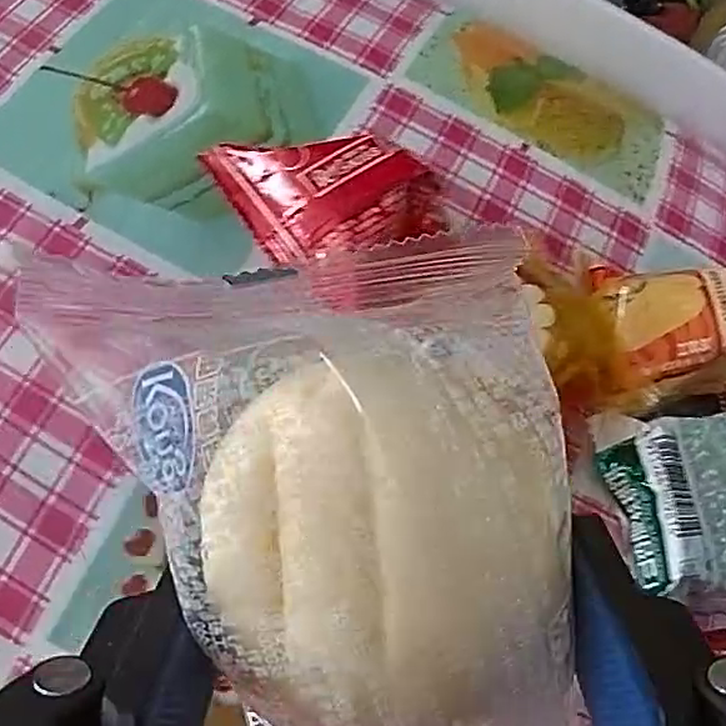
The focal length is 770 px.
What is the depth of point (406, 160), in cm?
23.1
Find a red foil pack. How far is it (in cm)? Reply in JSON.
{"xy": [340, 195], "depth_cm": 22.2}
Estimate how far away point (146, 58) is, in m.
0.286
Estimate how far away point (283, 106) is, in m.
0.292
